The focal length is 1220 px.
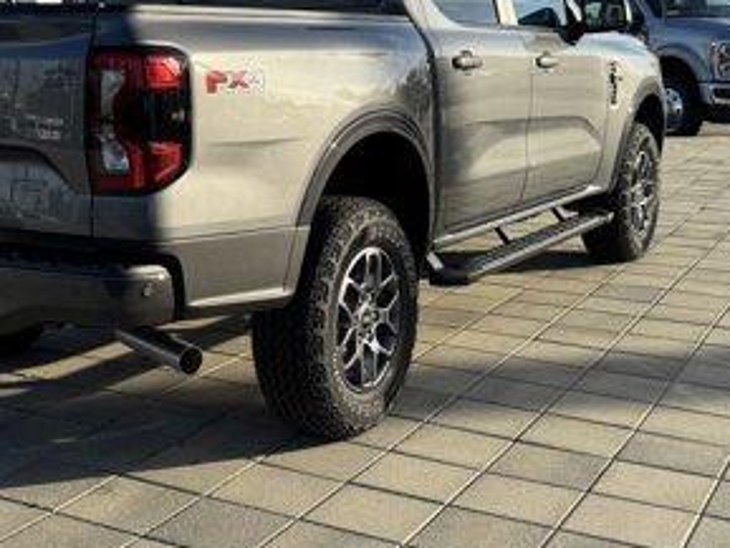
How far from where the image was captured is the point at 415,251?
484 centimetres

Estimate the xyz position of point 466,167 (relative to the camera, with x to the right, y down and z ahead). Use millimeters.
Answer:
(403, -432, 5013)

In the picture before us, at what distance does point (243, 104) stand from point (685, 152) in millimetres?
10247

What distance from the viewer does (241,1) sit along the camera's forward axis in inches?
199

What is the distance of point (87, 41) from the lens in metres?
3.25

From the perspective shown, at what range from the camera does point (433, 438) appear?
14.8 feet

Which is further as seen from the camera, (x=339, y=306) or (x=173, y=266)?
(x=339, y=306)

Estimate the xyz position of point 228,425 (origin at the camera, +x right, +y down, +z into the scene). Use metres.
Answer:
(-0.51, 0.56, 4.56)

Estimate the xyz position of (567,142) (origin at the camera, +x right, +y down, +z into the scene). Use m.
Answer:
(0.98, -0.65, 6.12)

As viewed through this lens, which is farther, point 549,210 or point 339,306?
point 549,210

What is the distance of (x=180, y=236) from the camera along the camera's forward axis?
11.1 feet

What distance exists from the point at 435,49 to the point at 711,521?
191cm

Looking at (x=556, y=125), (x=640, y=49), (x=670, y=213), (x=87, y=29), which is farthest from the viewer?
(x=670, y=213)

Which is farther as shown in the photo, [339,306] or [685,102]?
[685,102]

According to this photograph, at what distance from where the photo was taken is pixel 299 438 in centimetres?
441

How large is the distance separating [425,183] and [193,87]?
5.03 ft

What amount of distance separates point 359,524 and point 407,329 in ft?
3.17

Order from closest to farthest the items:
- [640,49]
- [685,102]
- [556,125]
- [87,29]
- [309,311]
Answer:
1. [87,29]
2. [309,311]
3. [556,125]
4. [640,49]
5. [685,102]

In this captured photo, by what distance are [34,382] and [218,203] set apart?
75.4 inches

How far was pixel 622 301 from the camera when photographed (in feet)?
21.5

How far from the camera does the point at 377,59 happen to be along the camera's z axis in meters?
4.23

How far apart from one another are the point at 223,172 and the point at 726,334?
328 centimetres

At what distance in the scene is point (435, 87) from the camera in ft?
15.3
